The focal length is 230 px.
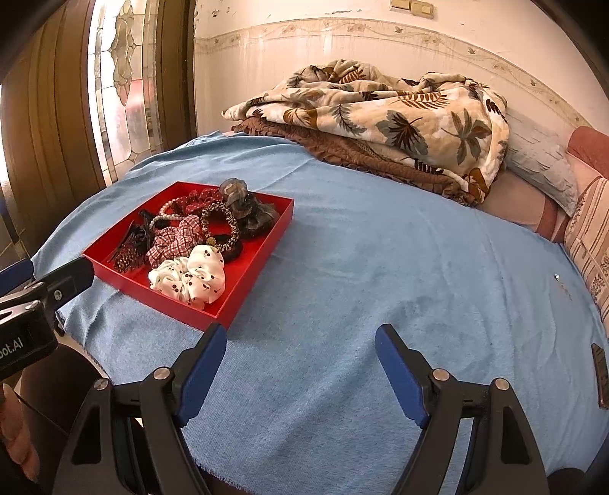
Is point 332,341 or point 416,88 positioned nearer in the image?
point 332,341

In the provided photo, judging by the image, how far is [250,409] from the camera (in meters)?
0.162

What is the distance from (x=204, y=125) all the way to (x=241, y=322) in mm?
1263

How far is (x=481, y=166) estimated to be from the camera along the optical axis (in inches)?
17.97

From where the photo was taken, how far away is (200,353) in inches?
3.22

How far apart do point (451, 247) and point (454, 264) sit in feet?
0.163

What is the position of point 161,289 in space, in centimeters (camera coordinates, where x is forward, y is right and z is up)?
(19.8, -13.4, -2.4)

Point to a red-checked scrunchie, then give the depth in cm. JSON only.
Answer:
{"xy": [173, 240], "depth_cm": 27.0}

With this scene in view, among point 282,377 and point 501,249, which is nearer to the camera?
point 282,377

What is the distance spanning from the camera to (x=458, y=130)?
0.426m

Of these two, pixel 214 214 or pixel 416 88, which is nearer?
pixel 214 214

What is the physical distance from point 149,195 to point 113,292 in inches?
11.04

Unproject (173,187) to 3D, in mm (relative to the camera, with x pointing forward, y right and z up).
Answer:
(374, -236, 143)

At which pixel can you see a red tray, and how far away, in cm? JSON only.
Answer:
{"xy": [251, 282], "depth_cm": 25.6}

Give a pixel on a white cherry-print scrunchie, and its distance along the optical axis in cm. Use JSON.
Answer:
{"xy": [190, 280], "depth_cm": 20.0}

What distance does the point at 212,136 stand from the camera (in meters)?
0.726

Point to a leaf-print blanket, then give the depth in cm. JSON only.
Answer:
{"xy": [381, 110], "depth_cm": 49.4}

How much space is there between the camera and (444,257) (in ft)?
1.095

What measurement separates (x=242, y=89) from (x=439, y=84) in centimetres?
89.3

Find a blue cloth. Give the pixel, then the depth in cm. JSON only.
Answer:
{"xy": [381, 267], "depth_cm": 30.4}

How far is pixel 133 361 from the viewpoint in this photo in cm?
17.7

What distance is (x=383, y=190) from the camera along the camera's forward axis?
1.658ft
